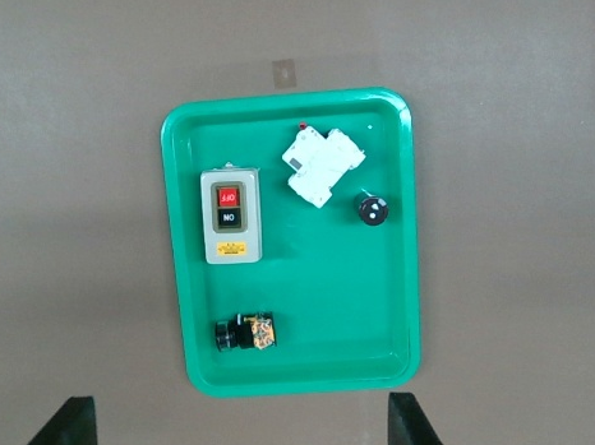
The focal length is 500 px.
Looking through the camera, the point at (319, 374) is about 23 inches away.
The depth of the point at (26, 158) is 21 inches.
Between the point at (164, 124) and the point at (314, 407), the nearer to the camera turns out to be the point at (164, 124).
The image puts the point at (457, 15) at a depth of 21 inches.
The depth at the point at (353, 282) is 23 inches.
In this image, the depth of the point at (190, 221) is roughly 21 inches.
